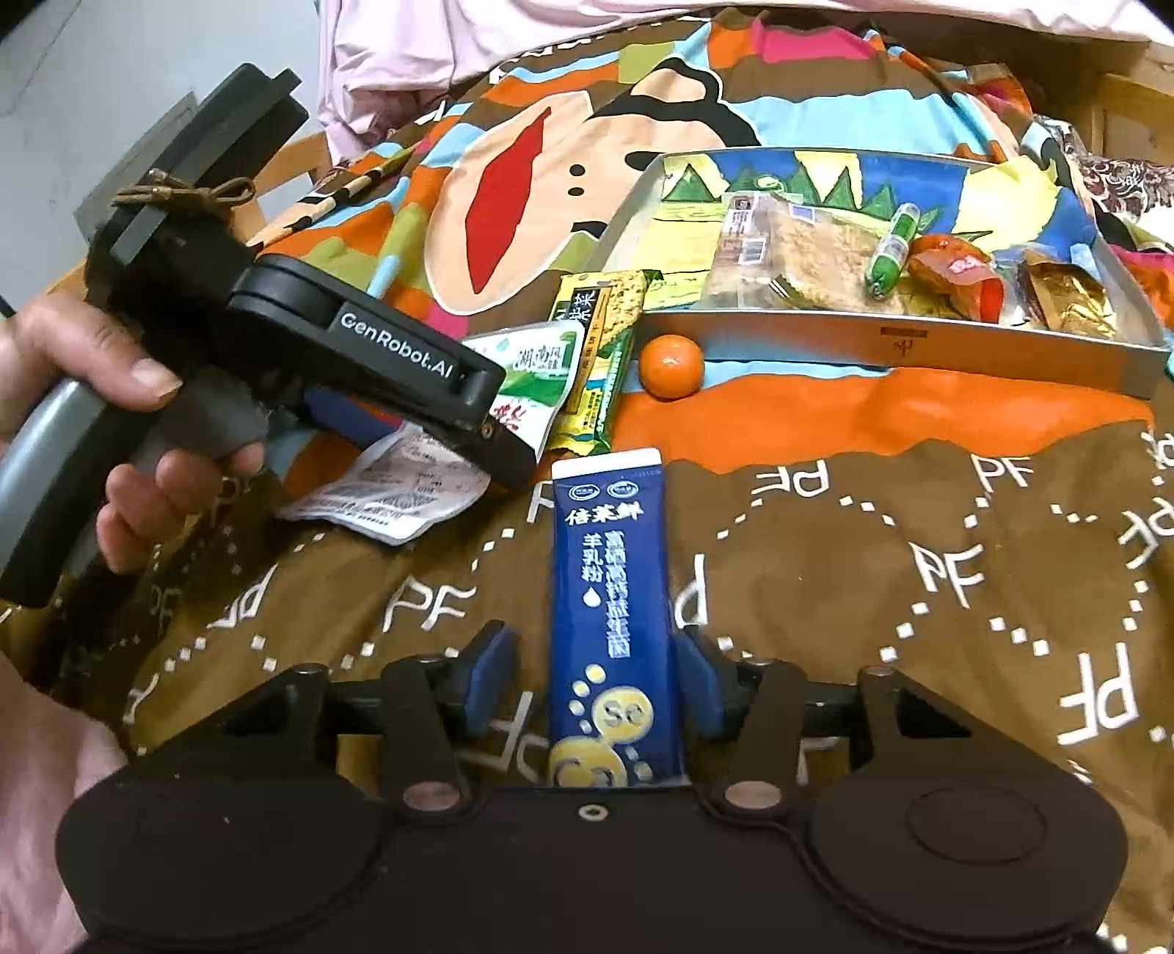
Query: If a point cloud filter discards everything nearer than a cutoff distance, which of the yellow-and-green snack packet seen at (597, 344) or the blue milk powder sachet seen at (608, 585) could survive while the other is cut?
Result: The yellow-and-green snack packet
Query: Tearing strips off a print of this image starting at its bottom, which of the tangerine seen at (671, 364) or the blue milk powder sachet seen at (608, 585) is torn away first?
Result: The blue milk powder sachet
